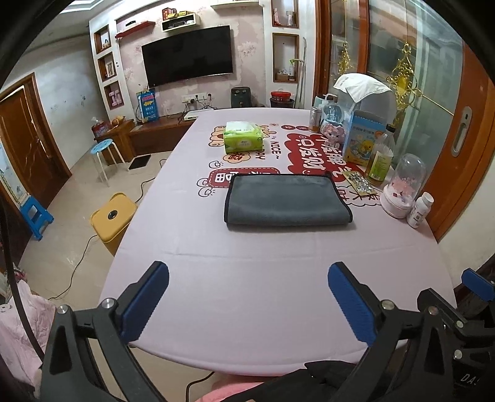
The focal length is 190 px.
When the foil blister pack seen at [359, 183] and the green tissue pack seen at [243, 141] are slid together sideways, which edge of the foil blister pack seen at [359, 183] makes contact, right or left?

Left.

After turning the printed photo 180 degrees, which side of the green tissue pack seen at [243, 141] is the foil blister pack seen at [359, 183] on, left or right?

Left.

